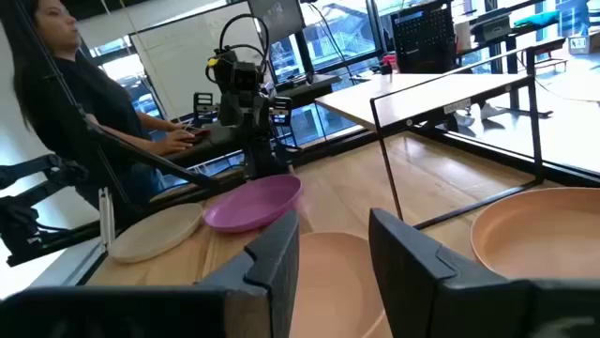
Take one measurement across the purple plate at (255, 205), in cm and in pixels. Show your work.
Real span ≈ 18.7 cm
Edge pixels: (206, 221), (300, 189)
Apparent span = √((300 − 206)² + (221 − 189)²) = 99 px
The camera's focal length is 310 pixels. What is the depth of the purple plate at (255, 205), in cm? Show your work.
Distance = focal length × real span / apparent span = 310 × 18.7 / 99 = 58.6 cm
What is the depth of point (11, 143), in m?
1.72
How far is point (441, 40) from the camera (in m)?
2.06
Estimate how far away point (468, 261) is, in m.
0.07
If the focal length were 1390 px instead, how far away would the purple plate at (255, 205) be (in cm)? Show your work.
Distance = focal length × real span / apparent span = 1390 × 18.7 / 99 = 262.6 cm
